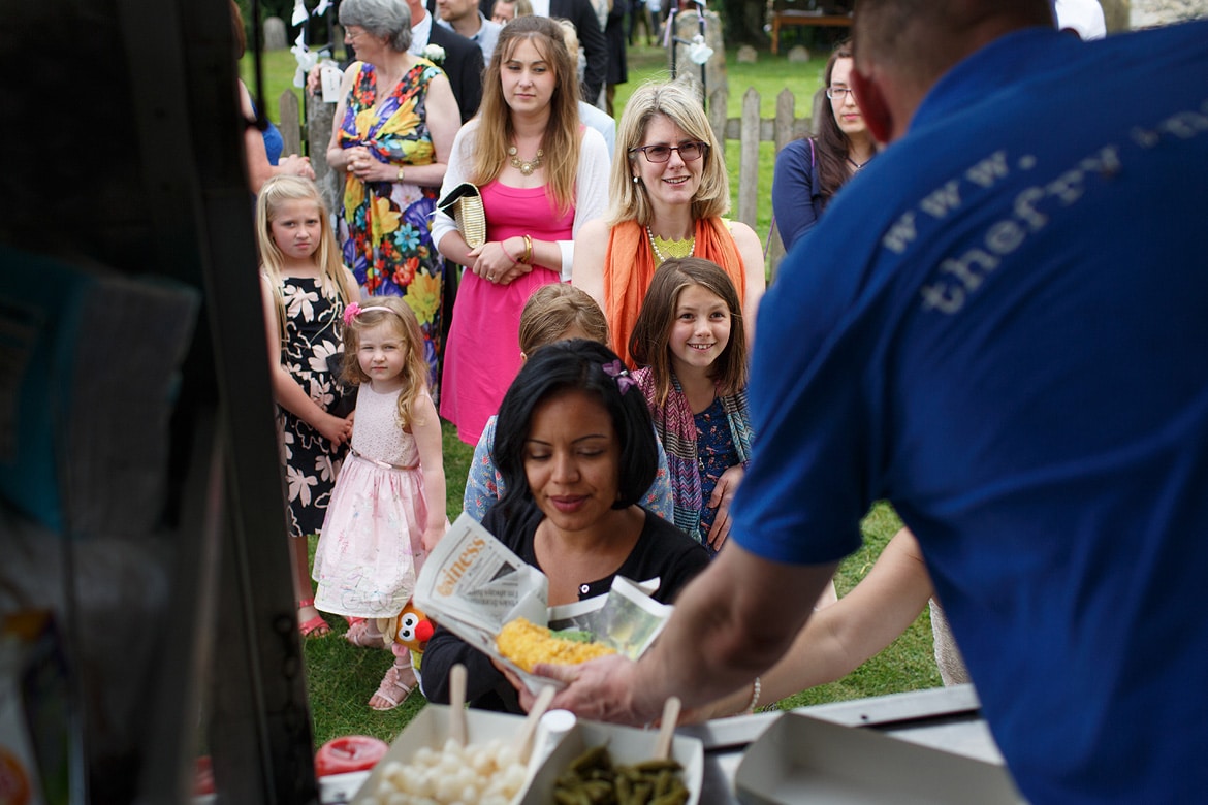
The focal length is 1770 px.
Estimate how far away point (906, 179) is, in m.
2.054
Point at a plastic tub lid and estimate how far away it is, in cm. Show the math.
Position in the image: (348, 754)
Edges: (314, 763), (388, 745)
Size in the image = √((388 - 314)² + (763 - 745)²) = 76 px
True size ≈ 10.5 cm
Depth = focal length × true size / size in the image = 1770 × 10.5 / 76 = 244.5 cm
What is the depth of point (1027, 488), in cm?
203.9
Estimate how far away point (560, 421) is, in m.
2.824
